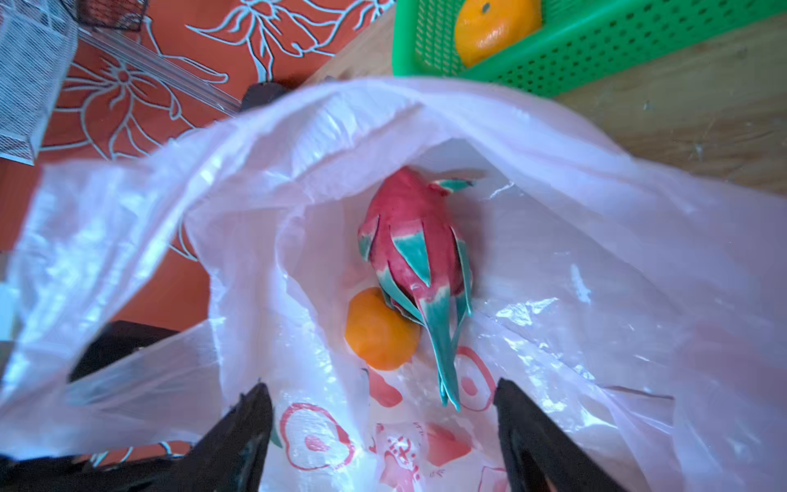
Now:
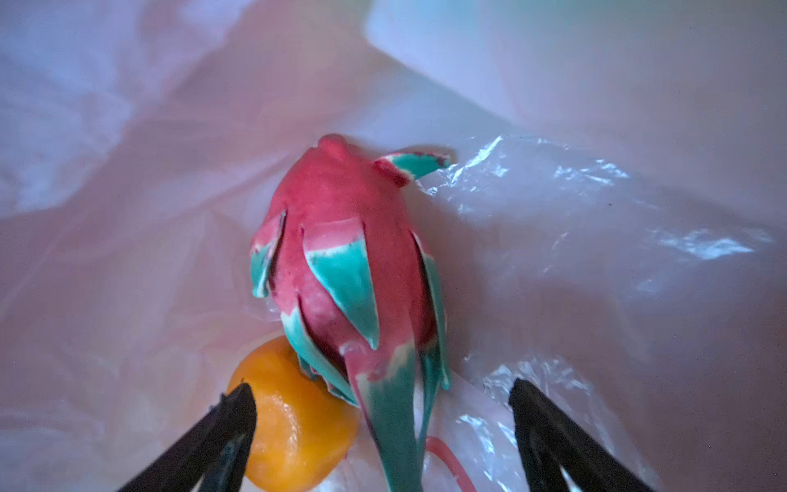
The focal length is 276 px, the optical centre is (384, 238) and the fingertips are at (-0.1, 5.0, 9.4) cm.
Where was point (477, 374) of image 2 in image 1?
[492, 312]
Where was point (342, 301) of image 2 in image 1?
[411, 263]
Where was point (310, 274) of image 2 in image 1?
[394, 249]
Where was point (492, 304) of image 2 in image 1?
[502, 270]
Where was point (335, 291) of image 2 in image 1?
[407, 258]
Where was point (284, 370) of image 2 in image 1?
[376, 303]
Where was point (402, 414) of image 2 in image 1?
[443, 321]
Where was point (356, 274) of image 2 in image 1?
[419, 249]
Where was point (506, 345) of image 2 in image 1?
[509, 294]
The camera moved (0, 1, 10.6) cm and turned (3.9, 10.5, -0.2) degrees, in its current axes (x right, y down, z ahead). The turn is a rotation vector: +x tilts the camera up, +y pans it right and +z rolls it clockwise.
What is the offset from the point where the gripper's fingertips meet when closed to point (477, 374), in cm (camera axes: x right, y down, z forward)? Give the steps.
Same point in image 1: (492, 312)
Lens distortion: small
With the camera's turn undone = (492, 312) rotated by (-3.9, -10.5, 0.2) degrees = (438, 328)
Disparity in y = 328 - 374 = -46 px
Pixels from centre = 328 - 238 = 90 px
Depth = (focal length * move down - pixels from centre * move ahead) / disparity = (276 * 1 - 90 * 10.6) / (-46) = (276 - 954) / (-46) = -678 / (-46) = 14.7 cm
Right of the camera ≈ 5.0 cm
Down from the camera ≈ 6.8 cm
Offset = (right, down, depth) - fingertips = (5.0, 6.8, 14.7) - (-0.1, 5.0, 9.4) = (5.1, 1.8, 5.3) cm
Between the fingers? no
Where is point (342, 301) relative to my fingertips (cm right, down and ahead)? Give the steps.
Same point in image 1: (411, 263)
Lens distortion: small
With the camera's turn undone = (411, 263) rotated by (-3.9, -10.5, 0.2) degrees = (360, 282)
Disparity in y = 282 - 301 = -19 px
Pixels from centre = 282 - 238 = 44 px
Depth = (focal length * move down - pixels from centre * move ahead) / disparity = (276 * 1 - 44 * 10.6) / (-19) = (276 - 466.4) / (-19) = -190.4 / (-19) = 10.0 cm
Right of the camera ≈ -1.5 cm
Down from the camera ≈ 2.1 cm
Offset = (right, down, depth) - fingertips = (-1.5, 2.1, 10.0) - (-0.1, 5.0, 9.4) = (-1.4, -2.9, 0.6) cm
Between the fingers? no
